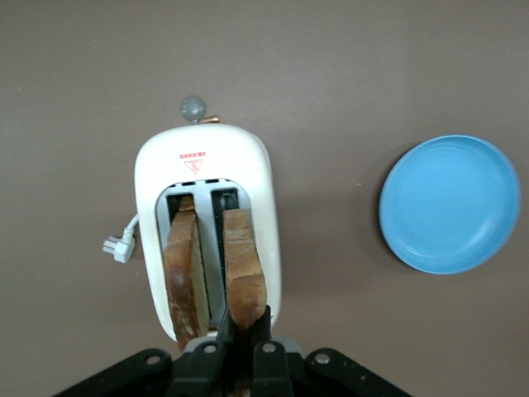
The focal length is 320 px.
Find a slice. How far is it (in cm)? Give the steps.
Location: (245, 277)
Opposite edges: (226, 270), (261, 267)
Size in pixels = √((261 − 226)² + (270 − 267)²) = 35 px
Real size ≈ 1.7 cm
Distance = focal length × real size / size in pixels = 320 × 1.7 / 35 = 15.5 cm
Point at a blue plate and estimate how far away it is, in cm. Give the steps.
Location: (450, 196)
Opposite edges: (436, 273), (463, 135)
Size in pixels = √((463 − 436)² + (273 − 135)²) = 141 px
Real size ≈ 19.7 cm
Distance = focal length × real size / size in pixels = 320 × 19.7 / 141 = 44.7 cm
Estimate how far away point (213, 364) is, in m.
0.11
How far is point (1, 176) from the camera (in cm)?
43.8
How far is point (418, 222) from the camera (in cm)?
46.3
